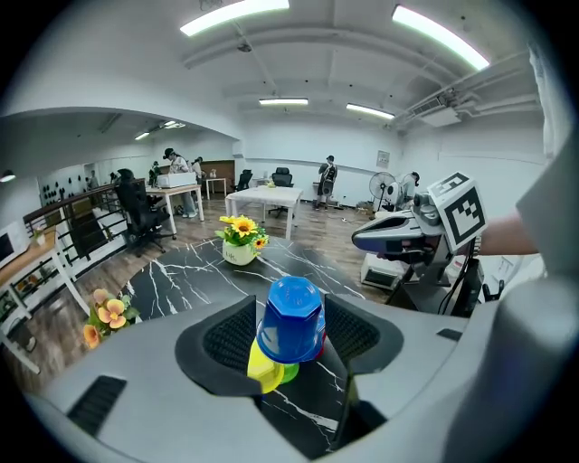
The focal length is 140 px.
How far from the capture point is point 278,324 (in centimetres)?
9.3

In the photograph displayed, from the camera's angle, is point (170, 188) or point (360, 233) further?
point (170, 188)

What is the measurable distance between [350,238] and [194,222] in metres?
3.28

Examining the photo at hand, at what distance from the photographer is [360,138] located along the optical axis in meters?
3.79

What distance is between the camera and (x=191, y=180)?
7.697 ft

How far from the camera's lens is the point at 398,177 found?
13.038ft

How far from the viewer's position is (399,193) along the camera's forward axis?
2136 mm

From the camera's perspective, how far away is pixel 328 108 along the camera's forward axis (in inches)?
131.10

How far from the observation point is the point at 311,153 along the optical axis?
13.837ft

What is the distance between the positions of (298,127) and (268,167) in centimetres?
173.4

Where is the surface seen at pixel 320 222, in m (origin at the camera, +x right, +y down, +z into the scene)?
(0.790, -0.189, 3.299)

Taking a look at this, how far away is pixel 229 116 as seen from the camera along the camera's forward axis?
10.775 feet

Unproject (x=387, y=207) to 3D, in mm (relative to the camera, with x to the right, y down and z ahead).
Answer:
(2756, -617, 3292)

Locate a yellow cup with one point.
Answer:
(263, 373)

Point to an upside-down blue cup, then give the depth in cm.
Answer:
(292,319), 8.9 cm

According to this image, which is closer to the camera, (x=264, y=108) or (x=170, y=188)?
(x=170, y=188)

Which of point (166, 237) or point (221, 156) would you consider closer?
point (166, 237)

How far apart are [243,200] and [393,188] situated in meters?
2.67

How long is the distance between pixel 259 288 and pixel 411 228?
16.02 inches
